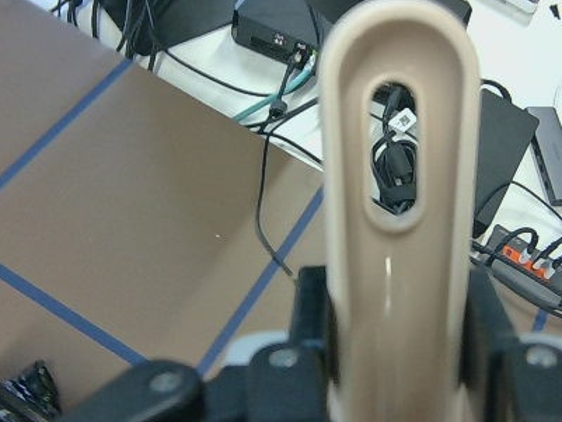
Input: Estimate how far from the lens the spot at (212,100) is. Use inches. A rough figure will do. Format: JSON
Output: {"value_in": 29}
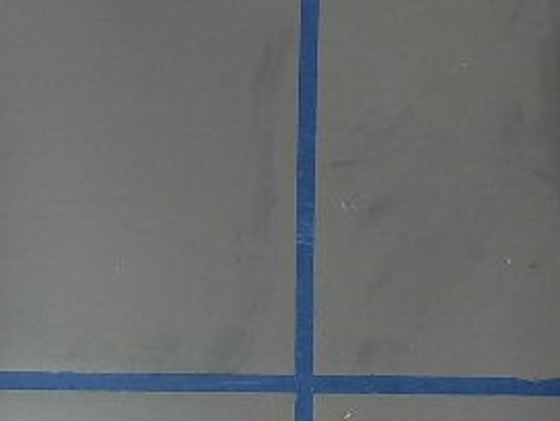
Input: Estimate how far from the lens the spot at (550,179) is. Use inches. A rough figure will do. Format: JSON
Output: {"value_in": 21}
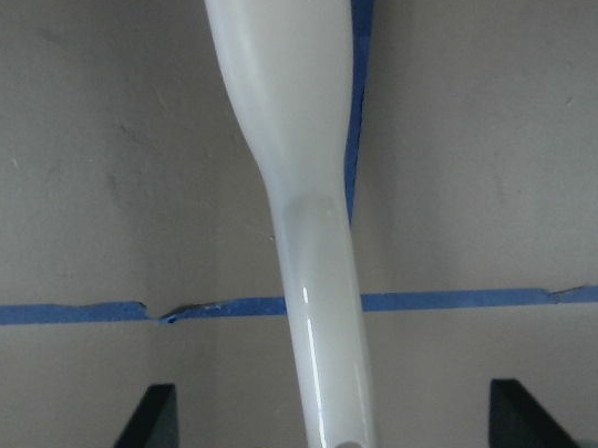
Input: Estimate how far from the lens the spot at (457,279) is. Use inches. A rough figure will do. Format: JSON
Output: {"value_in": 10}
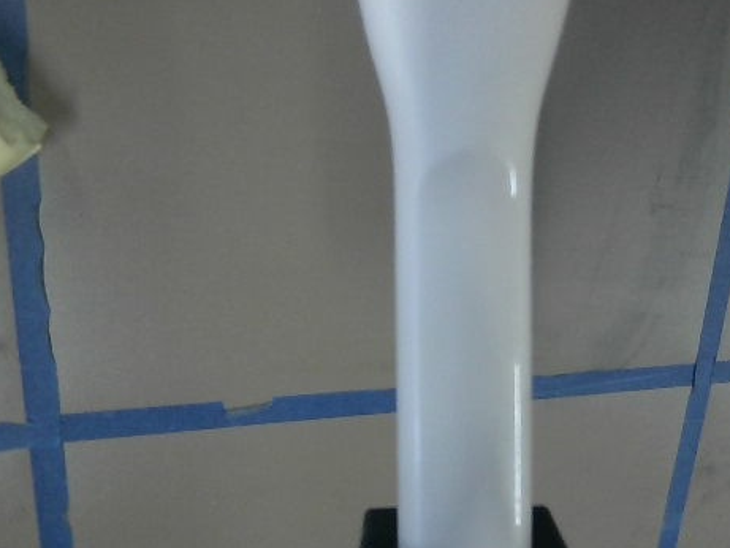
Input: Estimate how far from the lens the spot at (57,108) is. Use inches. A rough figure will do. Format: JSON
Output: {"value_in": 8}
